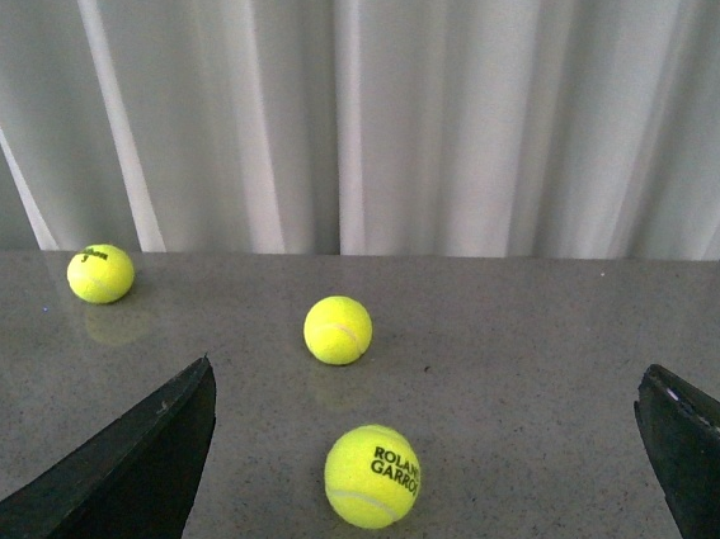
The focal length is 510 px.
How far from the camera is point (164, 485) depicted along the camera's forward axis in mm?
82

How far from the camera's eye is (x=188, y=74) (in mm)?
611

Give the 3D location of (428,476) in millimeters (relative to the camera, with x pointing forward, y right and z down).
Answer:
(397, 54, 163)

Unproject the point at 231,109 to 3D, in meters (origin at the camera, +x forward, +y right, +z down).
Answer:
(0.625, -0.158, -0.198)

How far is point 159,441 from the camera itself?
0.259 feet

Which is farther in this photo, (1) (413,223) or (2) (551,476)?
(1) (413,223)

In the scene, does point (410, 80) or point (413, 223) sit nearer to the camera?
point (410, 80)

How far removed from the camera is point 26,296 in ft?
2.058

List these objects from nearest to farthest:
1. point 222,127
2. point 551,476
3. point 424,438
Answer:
point 551,476 → point 424,438 → point 222,127

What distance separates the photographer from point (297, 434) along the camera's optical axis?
43.5cm

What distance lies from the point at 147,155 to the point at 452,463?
1.669ft

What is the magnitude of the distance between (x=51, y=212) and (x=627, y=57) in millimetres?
755

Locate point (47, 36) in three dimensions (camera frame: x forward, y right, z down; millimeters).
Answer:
(594, -365, -273)

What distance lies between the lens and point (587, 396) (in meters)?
0.468

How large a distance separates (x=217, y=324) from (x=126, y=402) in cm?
13.2

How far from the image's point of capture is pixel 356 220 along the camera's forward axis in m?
0.676

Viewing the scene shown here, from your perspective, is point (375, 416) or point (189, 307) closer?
point (375, 416)

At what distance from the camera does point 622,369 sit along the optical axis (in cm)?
50.0

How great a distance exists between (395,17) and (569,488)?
49.1 centimetres

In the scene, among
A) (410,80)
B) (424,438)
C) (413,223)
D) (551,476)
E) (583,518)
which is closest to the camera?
(583,518)

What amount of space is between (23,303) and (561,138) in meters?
0.697

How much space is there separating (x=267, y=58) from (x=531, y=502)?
20.11 inches

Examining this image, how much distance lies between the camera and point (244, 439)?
0.431 m
